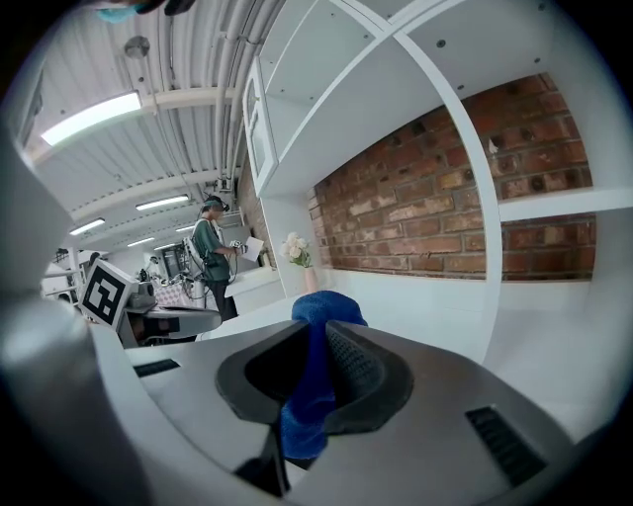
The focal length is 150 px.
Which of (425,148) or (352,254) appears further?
(352,254)

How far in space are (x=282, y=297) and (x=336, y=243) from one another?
785mm

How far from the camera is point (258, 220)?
81.90 inches

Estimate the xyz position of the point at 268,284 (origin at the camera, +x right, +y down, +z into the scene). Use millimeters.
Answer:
(-421, 301, 1215)

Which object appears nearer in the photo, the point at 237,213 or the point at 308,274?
the point at 308,274

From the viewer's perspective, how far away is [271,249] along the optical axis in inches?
72.88

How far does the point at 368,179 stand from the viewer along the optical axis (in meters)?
0.523

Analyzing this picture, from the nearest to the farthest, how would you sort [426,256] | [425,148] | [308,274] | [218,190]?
[425,148]
[426,256]
[308,274]
[218,190]

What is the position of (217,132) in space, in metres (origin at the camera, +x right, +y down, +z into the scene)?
(-1.187, -1.357, 1.304)

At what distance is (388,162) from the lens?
0.439 metres

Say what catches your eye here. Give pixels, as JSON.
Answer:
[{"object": "cloth", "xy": [311, 379]}]

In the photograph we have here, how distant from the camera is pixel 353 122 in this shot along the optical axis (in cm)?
28.2

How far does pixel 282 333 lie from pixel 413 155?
53.2cm

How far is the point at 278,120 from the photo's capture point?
41.7 centimetres

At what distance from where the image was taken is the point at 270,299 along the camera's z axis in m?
1.212

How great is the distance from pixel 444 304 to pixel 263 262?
2.189 m

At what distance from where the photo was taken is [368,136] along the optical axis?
0.352 m

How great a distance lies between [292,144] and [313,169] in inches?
7.32
